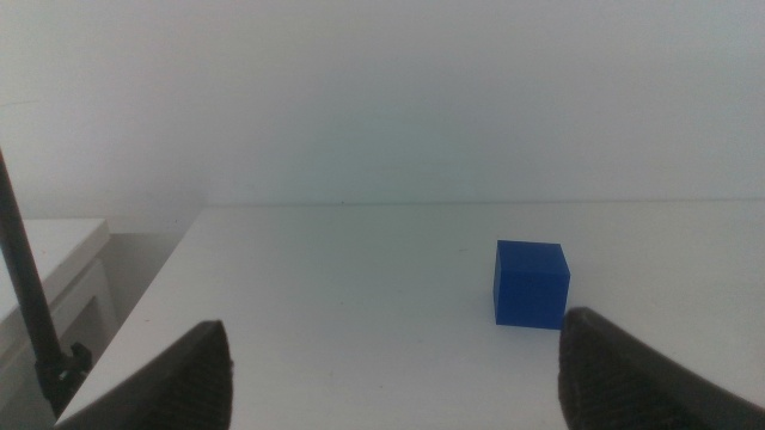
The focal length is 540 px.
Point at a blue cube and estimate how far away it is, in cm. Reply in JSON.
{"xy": [532, 275], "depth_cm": 40.6}
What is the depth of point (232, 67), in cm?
58.2
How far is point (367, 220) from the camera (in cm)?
61.7
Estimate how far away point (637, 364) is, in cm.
9.0
